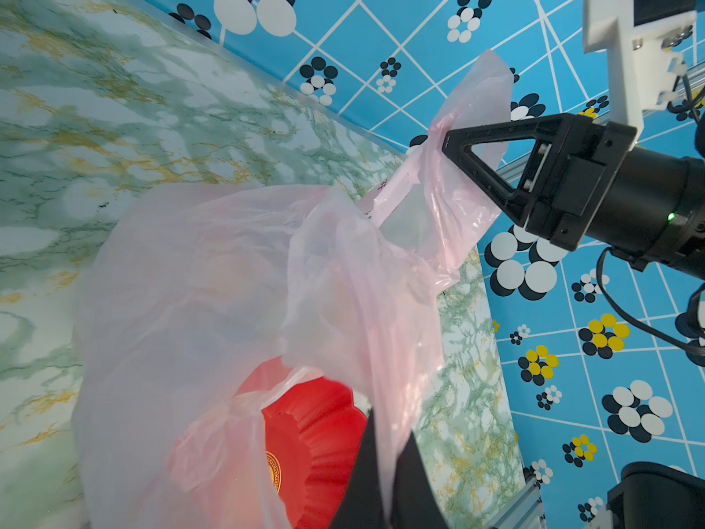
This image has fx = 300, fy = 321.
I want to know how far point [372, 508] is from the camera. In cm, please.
6.4 cm

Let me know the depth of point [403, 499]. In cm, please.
6.6 cm

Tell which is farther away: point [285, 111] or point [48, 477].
point [285, 111]

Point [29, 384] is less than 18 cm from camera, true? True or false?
false

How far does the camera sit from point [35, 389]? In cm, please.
26.1 cm

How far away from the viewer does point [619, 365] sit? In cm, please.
60.9 cm

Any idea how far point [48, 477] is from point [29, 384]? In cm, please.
6.7 cm

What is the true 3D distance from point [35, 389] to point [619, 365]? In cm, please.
91.3 cm

